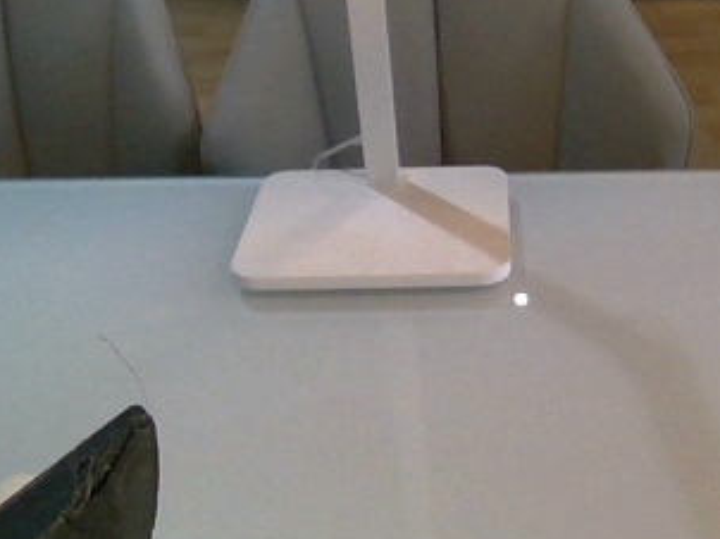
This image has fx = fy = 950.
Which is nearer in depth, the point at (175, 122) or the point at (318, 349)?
point at (318, 349)
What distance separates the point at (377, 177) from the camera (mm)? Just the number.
831
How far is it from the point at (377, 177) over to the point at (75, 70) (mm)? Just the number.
437
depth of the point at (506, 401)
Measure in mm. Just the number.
635
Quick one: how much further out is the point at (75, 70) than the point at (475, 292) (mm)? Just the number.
340
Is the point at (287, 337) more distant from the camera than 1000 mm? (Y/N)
N
